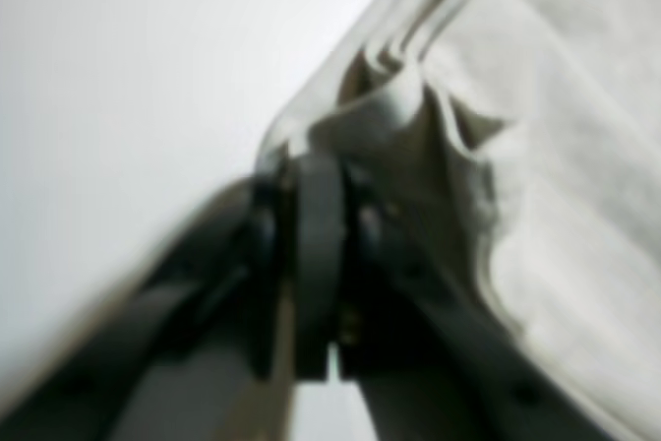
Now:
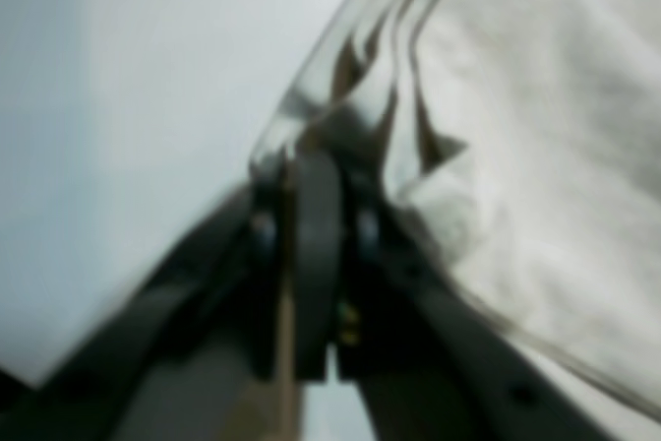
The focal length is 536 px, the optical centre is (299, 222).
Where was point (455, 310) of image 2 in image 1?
on the gripper
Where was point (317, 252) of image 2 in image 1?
moved
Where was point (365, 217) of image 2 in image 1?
on the gripper
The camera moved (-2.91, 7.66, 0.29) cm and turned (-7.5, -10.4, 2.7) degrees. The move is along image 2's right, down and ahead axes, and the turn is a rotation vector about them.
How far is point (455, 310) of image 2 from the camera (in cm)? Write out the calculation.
Same point in image 1: it moves with the camera, so can't triangulate
Estimated depth ≈ 7.7 cm
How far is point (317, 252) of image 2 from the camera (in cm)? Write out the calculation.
Same point in image 1: it moved, so can't triangulate
Estimated depth ≈ 9.3 cm
